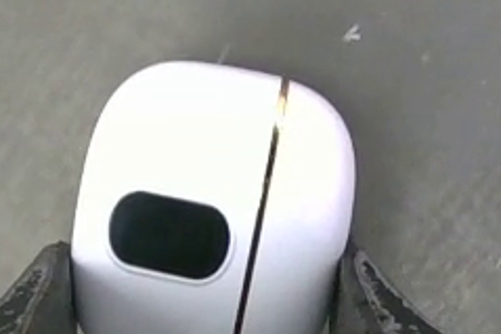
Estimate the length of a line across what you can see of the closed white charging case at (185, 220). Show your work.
Physical size ≈ 4.3 cm
Endpoints: (78, 199), (343, 252)
Size in pixels = sqrt((343 - 78)^2 + (252 - 199)^2) = 270 px
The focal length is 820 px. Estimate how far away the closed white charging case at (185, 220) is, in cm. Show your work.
Depth = focal length * physical size / size in pixels = 820 * 4.3 / 270 = 13.1 cm
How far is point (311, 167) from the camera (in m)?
0.127
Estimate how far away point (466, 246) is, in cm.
15.4
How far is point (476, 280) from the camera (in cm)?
15.4
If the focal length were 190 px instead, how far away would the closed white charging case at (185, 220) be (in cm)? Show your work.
Depth = focal length * physical size / size in pixels = 190 * 4.3 / 270 = 3.0 cm
